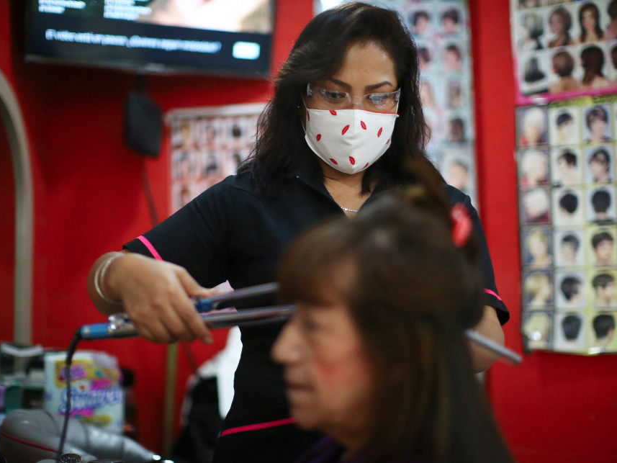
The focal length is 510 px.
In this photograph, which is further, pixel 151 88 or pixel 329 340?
pixel 151 88

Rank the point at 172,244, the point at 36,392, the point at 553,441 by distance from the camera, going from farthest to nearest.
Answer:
1. the point at 553,441
2. the point at 36,392
3. the point at 172,244

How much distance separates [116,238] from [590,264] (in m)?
2.37

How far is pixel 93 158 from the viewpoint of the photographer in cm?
282

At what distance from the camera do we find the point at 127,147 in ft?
8.70

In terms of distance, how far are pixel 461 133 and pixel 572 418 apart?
1.45 metres

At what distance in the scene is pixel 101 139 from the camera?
2821mm

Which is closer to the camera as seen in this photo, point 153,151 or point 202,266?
point 202,266

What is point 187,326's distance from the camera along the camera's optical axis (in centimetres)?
75

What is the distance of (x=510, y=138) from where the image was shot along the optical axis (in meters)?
2.44

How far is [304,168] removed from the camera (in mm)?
1102

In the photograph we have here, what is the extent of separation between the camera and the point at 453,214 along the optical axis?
0.66 meters

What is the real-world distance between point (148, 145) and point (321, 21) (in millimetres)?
1839

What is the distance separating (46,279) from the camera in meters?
2.77

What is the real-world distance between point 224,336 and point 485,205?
4.91 feet

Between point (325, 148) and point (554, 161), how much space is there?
5.52 ft

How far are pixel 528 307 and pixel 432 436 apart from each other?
6.63 ft

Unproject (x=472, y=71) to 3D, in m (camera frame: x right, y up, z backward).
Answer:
(0.86, 0.83, -2.69)

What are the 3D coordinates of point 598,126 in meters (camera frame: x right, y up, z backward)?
(1.31, 0.47, -2.32)

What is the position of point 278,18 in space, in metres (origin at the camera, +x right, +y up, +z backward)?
(-0.16, 1.18, -2.83)

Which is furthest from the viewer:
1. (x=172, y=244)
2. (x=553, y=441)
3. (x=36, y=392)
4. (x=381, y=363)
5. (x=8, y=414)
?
(x=553, y=441)

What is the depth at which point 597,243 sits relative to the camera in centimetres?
231

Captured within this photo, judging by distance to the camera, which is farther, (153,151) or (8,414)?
(153,151)
